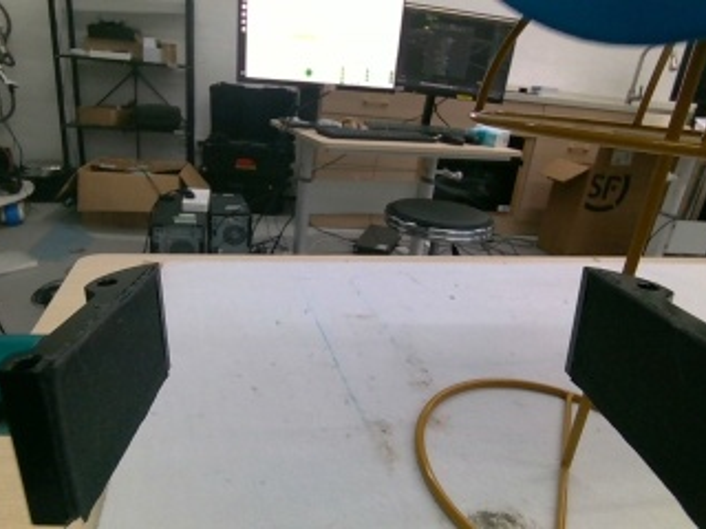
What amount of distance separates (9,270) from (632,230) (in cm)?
306.9

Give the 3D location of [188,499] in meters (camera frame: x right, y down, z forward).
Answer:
(-0.076, 0.108, 0.213)

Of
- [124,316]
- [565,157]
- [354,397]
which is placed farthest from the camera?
[565,157]

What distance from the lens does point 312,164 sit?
6.263ft

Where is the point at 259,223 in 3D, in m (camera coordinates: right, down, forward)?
(-0.557, -0.241, 2.790)

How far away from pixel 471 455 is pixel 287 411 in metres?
0.106

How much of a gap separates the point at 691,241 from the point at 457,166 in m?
1.230

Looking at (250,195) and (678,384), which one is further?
(250,195)

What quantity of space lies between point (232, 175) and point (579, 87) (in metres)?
2.492

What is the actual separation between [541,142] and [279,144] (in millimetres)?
1587

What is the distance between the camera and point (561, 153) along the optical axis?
300.0 cm

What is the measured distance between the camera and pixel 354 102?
2635mm

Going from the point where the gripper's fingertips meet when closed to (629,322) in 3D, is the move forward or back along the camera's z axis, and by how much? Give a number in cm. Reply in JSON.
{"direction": "back", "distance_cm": 2.3}

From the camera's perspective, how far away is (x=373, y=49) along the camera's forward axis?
1.816m

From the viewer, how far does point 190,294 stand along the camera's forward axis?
1.340ft

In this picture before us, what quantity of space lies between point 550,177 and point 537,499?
2.854 metres

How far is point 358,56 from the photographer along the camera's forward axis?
1803mm

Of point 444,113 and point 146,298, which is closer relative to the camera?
point 146,298

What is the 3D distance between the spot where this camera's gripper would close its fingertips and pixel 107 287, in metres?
0.056

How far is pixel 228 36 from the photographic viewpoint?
2892mm

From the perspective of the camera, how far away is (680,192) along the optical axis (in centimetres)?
240.3

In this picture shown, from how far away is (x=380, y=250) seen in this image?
243.6cm

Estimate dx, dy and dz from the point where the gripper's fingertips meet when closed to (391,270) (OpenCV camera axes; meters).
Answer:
(0.038, 0.000, 0.410)

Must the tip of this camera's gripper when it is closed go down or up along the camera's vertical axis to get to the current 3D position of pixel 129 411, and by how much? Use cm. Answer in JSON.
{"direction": "down", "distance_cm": 1.7}

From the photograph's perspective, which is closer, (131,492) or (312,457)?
(131,492)

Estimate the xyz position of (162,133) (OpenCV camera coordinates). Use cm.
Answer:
(-125.8, -86.5, 305.1)

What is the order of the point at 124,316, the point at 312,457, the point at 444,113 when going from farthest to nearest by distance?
the point at 444,113
the point at 312,457
the point at 124,316
